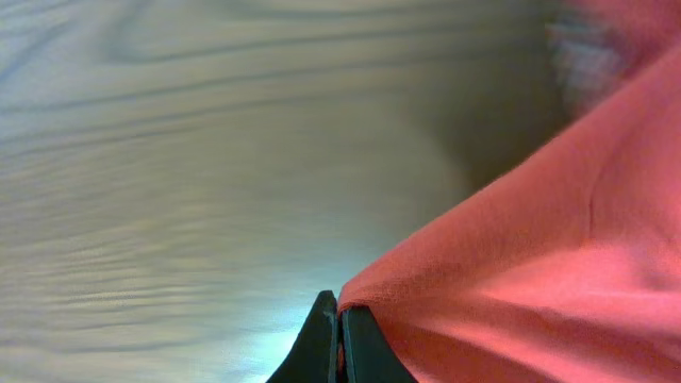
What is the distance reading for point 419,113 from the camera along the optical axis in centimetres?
18.0

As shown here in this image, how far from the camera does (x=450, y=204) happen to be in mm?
177

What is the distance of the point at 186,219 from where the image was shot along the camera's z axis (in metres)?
0.220

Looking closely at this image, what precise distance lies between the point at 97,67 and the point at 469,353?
0.295 m

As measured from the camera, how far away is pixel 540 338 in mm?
162

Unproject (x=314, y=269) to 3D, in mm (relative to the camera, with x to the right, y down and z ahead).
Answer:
(-13, 45, 197)

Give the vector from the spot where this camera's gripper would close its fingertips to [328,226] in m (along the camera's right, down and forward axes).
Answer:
(-0.005, -0.015, 0.100)

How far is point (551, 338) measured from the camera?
16.1 centimetres

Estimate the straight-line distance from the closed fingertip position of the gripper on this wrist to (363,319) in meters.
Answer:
0.020

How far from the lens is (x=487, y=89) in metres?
0.171

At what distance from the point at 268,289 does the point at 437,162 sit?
0.122 m

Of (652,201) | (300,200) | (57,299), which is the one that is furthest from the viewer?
(57,299)

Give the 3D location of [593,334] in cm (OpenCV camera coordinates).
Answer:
(11.7, 6.6, 15.6)

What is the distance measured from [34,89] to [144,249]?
15.3 cm

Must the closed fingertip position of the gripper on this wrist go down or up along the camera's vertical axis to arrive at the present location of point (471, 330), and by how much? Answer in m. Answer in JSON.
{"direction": "down", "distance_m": 0.033}

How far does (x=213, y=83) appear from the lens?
0.214m

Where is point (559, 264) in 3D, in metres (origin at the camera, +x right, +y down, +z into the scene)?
(0.102, 0.034, 0.158)

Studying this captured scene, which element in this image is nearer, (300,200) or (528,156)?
(528,156)

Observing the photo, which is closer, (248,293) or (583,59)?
(583,59)

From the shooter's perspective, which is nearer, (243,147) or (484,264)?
(484,264)

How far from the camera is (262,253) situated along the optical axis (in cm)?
20.6

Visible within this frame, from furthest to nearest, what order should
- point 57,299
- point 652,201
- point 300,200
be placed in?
point 57,299, point 300,200, point 652,201

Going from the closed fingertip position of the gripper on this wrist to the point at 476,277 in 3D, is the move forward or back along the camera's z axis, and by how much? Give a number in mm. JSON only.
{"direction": "forward", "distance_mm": 67}

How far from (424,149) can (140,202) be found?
186 millimetres

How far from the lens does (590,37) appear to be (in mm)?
158

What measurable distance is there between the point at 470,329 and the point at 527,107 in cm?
11.1

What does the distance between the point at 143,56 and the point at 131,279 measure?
0.493ft
